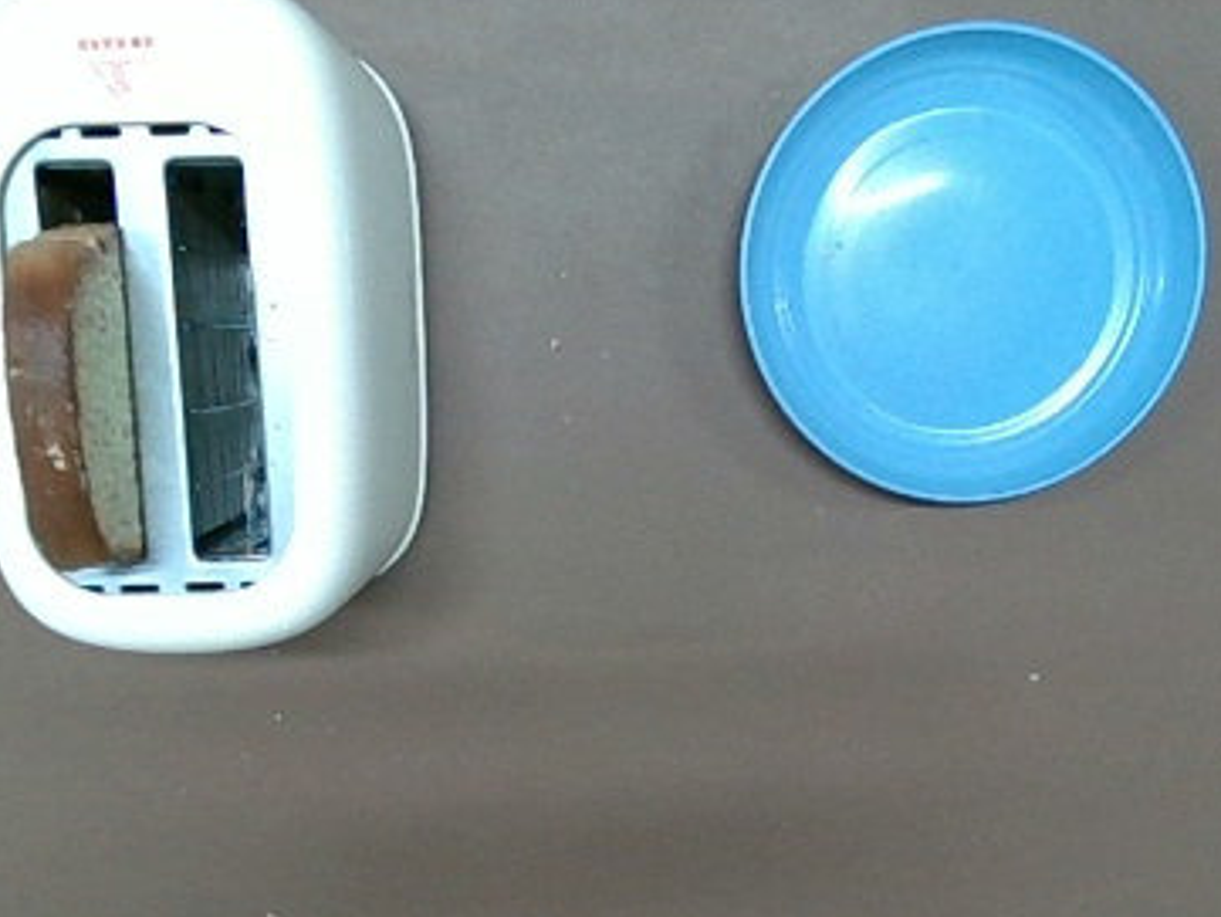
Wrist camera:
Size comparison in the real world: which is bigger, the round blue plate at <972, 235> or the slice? The round blue plate
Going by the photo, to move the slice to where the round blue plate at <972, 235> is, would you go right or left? Right
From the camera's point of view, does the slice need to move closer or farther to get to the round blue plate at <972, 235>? Farther
